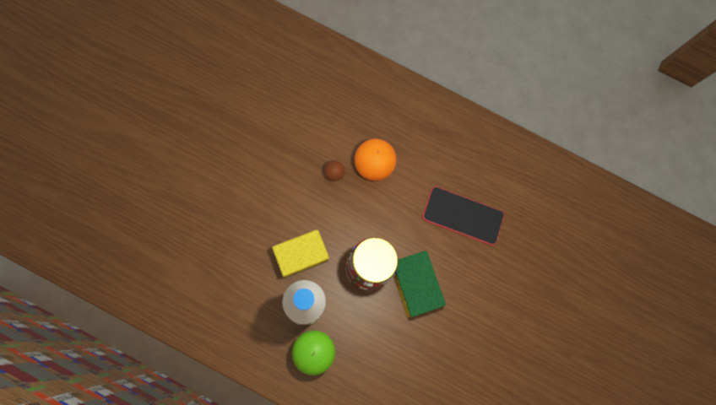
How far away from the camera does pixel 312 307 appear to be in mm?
740

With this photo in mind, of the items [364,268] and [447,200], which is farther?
[447,200]

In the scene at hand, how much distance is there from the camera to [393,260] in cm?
82.4

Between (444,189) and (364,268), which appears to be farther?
(444,189)

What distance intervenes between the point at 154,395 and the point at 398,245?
2.575 feet

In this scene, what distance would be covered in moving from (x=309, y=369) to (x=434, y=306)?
24.3cm

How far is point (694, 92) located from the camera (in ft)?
6.613

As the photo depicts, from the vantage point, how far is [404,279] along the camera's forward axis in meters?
0.903

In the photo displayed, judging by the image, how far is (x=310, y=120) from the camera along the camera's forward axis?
1.002m

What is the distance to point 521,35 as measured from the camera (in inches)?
78.81

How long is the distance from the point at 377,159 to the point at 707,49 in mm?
1604

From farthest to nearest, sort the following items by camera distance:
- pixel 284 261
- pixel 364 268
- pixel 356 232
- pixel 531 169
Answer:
1. pixel 531 169
2. pixel 356 232
3. pixel 284 261
4. pixel 364 268

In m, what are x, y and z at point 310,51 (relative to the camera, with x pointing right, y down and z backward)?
(-0.099, -0.312, -1.041)

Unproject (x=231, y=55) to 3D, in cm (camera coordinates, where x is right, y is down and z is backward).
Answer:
(-25.6, -29.9, -102.1)

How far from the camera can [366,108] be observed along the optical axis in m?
1.021

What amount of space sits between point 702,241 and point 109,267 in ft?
3.764

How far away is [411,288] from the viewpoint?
90.0 centimetres
